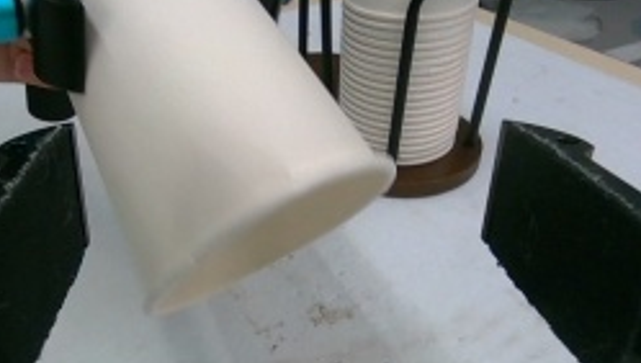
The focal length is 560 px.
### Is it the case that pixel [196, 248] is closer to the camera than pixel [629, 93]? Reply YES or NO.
YES

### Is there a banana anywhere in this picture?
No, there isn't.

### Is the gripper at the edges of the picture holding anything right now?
No, its two black jaws are open and don't appear to be gripping anything.

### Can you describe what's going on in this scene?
A white cup is tilted in front of the camera, with a black object and part of a hand at its upper left. Behind it, a stack of white cups stands in a holder with black rods and a round brown base. The black jaws of a gripper frame a pale surface with some brownish specks on it.

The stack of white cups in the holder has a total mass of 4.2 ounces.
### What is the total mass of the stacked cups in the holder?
4.2 ounces

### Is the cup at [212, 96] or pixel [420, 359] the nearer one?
cup at [212, 96]

